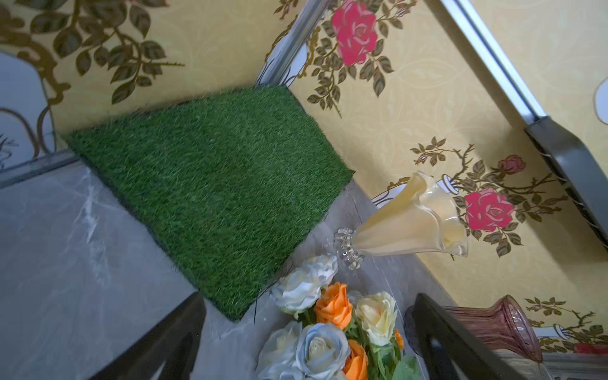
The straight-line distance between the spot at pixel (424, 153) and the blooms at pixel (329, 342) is 49 centimeters.
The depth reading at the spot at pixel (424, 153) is 57 centimeters.
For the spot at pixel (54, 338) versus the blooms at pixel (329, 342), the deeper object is the blooms at pixel (329, 342).
